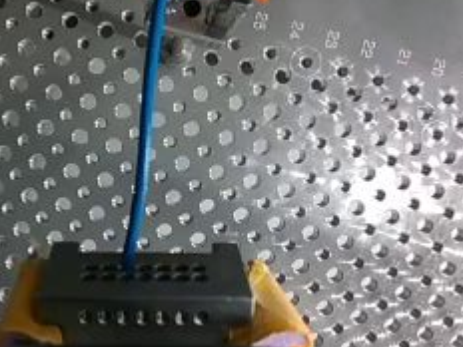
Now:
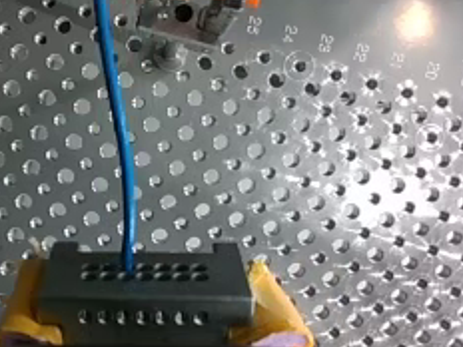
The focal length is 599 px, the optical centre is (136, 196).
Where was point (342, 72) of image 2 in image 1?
[348, 69]
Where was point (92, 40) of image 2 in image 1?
[99, 36]
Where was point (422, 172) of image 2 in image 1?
[427, 169]
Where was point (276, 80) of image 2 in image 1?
[282, 76]
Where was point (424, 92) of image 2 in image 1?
[430, 89]
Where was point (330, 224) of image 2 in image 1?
[334, 220]
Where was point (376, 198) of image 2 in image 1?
[381, 194]
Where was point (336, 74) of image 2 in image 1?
[342, 70]
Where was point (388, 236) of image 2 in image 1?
[392, 232]
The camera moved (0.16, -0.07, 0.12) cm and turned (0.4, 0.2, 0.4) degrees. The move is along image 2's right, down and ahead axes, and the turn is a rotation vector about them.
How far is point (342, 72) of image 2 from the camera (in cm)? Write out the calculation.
In image 1: (348, 69)
Lens distortion: small
Corrected for the turn = (348, 69) rotated by (-0.4, -0.2, -0.4) degrees = (344, 72)
Disparity in x = 344 - 342 = 2 px, too small to triangulate
Depth by eye: about 32.8 cm
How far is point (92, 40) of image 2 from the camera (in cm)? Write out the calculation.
In image 1: (99, 36)
Lens distortion: small
Corrected for the turn = (99, 36) rotated by (-0.4, -0.2, -0.4) degrees = (96, 41)
Disparity in x = 96 - 92 = 4 px, too small to triangulate
Depth by eye: about 32.7 cm
